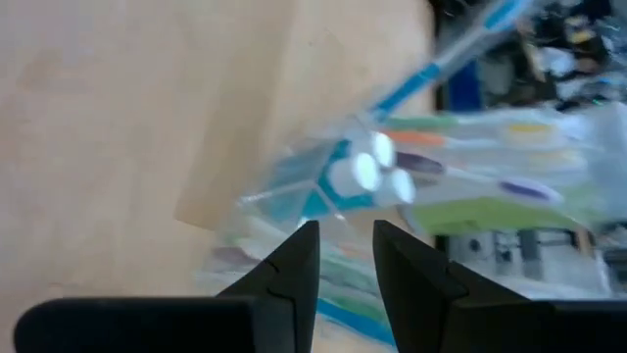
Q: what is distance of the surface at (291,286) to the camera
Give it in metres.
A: 0.062
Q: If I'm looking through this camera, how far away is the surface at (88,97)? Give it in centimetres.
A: 17.2
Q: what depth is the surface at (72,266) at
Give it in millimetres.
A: 154
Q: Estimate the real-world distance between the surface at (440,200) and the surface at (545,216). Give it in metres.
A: 0.095
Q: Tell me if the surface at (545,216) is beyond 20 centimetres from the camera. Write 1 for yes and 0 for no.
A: 1
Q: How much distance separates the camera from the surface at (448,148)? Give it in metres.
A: 0.214
